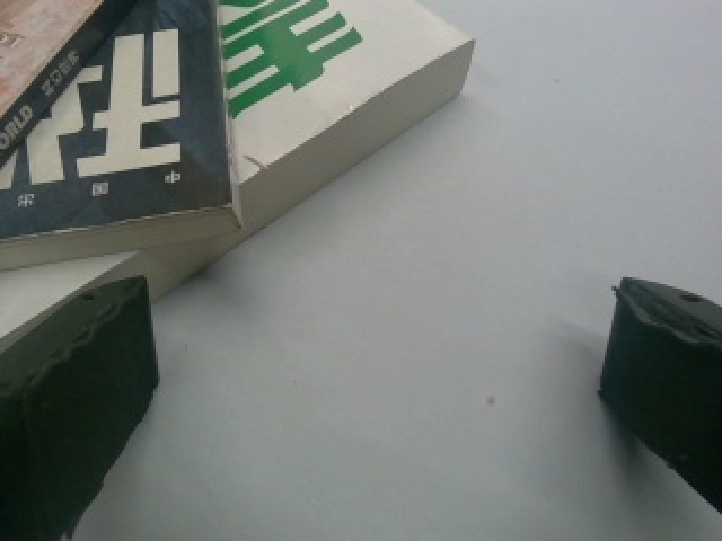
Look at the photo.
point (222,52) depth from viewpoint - 10.6 centimeters.
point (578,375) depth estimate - 10.0 centimeters.
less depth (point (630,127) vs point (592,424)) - Point (592,424).
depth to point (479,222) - 11.7 centimeters.
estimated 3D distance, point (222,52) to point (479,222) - 7.0 centimeters.
